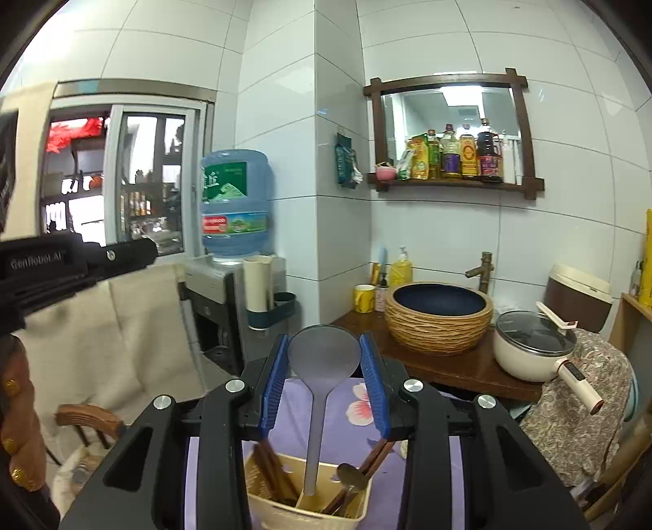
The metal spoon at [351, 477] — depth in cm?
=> 19.1cm
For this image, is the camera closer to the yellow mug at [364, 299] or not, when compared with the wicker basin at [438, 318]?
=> no
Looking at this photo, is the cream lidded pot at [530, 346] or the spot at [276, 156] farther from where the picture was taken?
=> the spot at [276, 156]
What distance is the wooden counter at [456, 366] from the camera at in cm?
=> 62.3cm
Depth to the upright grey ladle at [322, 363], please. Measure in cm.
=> 11.6cm
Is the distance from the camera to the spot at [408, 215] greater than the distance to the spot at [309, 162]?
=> yes
